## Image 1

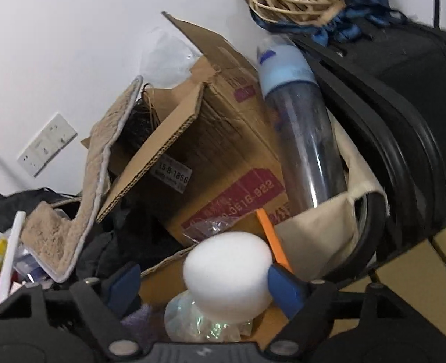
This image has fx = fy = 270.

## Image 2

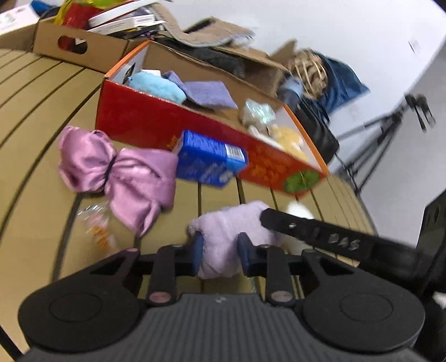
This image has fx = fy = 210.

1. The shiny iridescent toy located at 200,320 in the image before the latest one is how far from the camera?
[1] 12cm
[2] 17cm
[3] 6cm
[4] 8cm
[2] 17cm
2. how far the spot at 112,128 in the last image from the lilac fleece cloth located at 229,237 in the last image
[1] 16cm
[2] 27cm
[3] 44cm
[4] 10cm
[1] 16cm
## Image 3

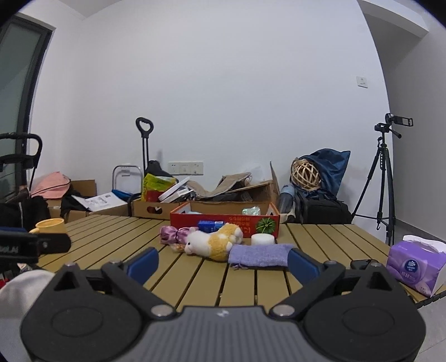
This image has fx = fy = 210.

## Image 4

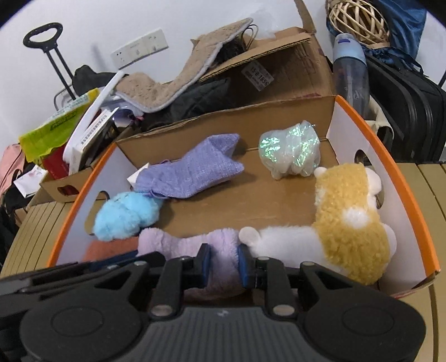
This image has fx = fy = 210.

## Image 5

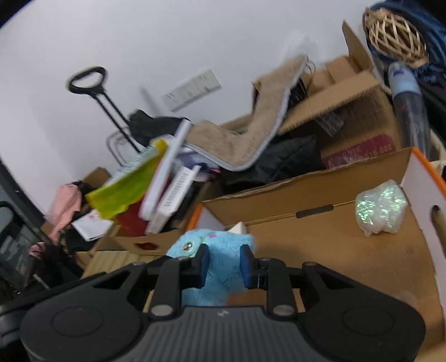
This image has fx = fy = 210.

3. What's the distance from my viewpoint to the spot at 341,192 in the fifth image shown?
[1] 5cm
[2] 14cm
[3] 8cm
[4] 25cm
[4] 25cm
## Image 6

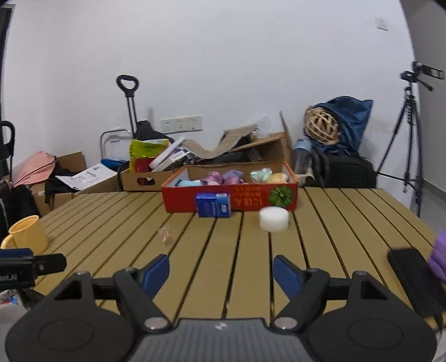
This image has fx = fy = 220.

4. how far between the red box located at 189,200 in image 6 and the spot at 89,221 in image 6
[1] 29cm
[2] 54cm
[1] 29cm
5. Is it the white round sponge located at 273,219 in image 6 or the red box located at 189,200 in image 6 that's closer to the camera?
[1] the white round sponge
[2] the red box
[1] the white round sponge
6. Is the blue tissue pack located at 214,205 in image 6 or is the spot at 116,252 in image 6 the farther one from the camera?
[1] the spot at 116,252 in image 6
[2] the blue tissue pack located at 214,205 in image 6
[2] the blue tissue pack located at 214,205 in image 6
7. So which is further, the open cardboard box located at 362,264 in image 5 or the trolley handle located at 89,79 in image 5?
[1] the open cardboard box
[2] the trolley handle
[2] the trolley handle
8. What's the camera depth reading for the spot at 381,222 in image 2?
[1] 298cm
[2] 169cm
[2] 169cm
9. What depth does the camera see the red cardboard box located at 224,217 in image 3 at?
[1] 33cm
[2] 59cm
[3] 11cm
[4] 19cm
[2] 59cm
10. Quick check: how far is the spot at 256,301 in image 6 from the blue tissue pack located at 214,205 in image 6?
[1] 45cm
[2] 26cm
[2] 26cm
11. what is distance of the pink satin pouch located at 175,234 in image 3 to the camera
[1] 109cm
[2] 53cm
[2] 53cm
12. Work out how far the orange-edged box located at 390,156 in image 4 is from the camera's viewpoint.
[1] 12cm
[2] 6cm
[1] 12cm
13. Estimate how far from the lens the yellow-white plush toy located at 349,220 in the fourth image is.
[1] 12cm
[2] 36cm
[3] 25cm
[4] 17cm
[1] 12cm
